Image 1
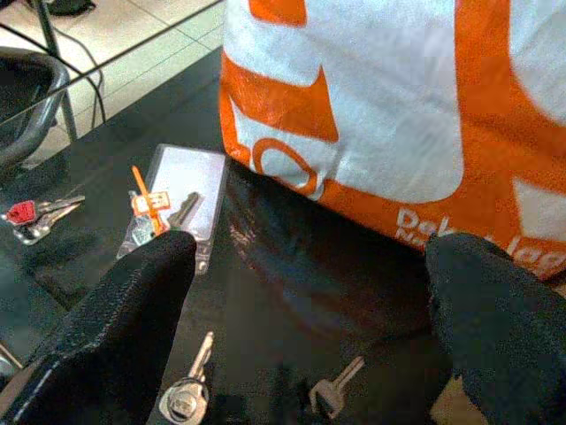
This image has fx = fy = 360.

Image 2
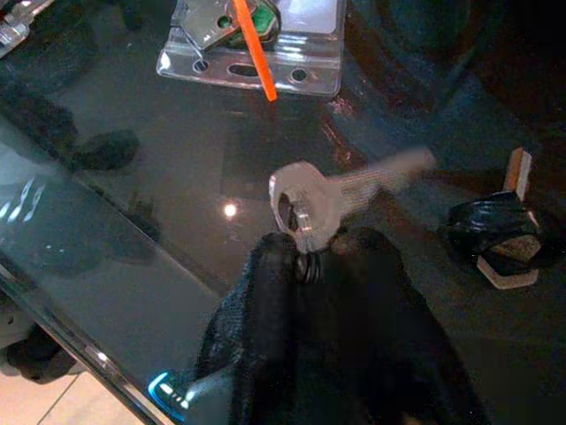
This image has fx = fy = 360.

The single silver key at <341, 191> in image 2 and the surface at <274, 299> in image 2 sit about 1.9 inches from each other.
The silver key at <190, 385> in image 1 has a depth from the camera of 8.4 inches.
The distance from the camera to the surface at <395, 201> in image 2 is 4.3 inches.
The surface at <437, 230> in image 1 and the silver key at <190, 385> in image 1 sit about 7.0 inches from each other.
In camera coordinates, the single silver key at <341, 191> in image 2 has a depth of 4.2 inches.
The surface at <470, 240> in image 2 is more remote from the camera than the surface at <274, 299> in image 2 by 1.2 inches.
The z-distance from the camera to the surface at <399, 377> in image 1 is 9.2 inches.
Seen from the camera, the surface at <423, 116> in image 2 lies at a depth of 4.6 inches.
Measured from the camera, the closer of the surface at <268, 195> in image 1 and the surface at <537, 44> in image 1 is the surface at <537, 44> in image 1.
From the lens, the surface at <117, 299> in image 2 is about 4.1 inches away.
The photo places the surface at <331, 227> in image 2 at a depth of 4.1 inches.
